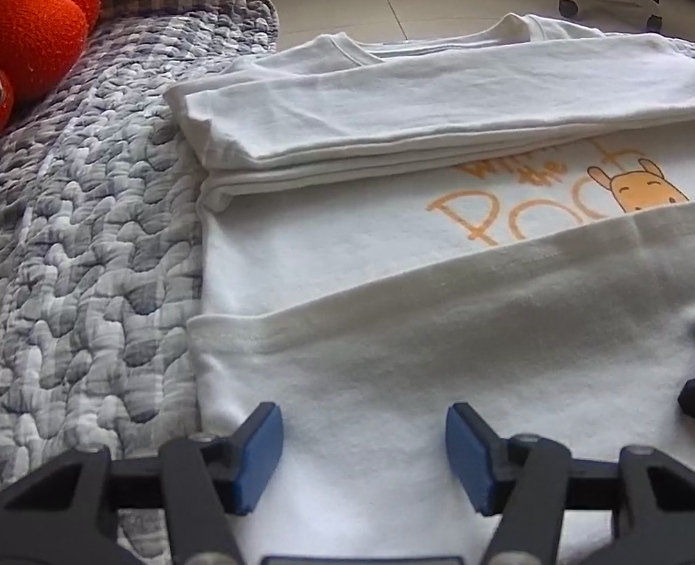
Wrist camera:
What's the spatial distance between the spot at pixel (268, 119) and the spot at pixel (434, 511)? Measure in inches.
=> 8.3 inches.
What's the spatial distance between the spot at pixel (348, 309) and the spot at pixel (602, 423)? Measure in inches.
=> 3.9 inches.
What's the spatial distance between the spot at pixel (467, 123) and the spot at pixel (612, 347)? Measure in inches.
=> 5.2 inches.
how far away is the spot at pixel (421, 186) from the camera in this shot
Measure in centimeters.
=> 24.5 centimeters.
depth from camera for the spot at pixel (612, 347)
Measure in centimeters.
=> 17.9 centimeters.
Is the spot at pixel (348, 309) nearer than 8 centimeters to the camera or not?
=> No.
